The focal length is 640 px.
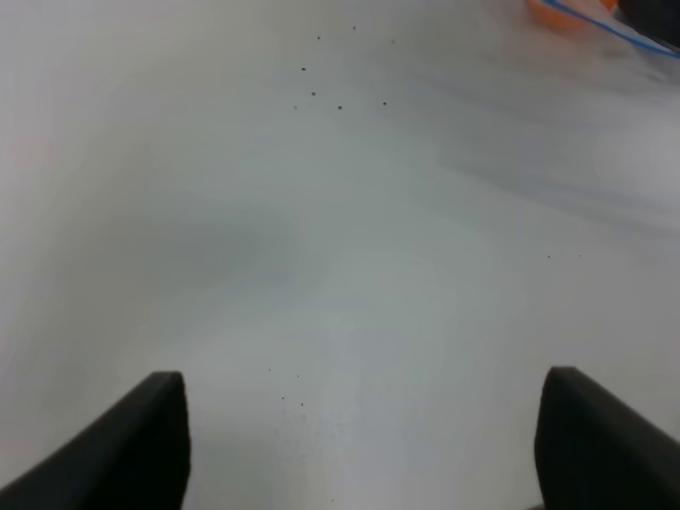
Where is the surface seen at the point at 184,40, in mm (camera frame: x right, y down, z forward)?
(-128, -173, 515)

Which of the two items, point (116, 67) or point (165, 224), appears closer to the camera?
point (165, 224)

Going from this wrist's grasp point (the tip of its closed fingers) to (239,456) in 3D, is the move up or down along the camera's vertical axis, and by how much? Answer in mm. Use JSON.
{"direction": "down", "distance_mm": 79}

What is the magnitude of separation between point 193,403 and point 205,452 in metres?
0.029

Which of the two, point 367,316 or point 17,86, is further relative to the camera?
point 17,86

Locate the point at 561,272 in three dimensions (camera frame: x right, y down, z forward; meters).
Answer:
(0.144, 0.009, 0.432)

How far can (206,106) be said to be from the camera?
0.483m

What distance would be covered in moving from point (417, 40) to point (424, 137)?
0.336 ft

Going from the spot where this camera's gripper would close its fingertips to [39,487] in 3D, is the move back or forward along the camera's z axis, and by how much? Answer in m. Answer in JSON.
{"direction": "back", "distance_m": 0.041}

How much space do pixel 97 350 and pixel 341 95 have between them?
10.15 inches

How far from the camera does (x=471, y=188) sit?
46.2 cm

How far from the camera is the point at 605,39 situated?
55.0cm

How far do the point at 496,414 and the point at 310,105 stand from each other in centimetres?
26.2

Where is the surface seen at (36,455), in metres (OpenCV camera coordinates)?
(-0.166, 0.106, 0.350)

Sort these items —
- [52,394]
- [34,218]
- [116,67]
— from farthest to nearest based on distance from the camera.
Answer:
[116,67]
[34,218]
[52,394]

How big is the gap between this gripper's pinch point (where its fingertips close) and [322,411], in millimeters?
256

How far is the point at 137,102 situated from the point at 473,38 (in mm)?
275

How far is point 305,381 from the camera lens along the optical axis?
15.00 inches

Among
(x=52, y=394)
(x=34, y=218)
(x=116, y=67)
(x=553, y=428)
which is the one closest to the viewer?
(x=553, y=428)

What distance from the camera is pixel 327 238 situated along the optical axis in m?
0.432

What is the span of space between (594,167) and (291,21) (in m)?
0.268

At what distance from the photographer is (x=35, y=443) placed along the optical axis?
353 mm

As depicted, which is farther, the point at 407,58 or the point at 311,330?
the point at 407,58

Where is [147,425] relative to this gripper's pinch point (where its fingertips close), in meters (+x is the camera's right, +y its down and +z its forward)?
(-0.034, -0.004, -0.023)

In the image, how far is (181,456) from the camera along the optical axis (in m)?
0.119

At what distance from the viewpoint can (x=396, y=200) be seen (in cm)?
45.2

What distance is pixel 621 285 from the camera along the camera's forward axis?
0.430 m
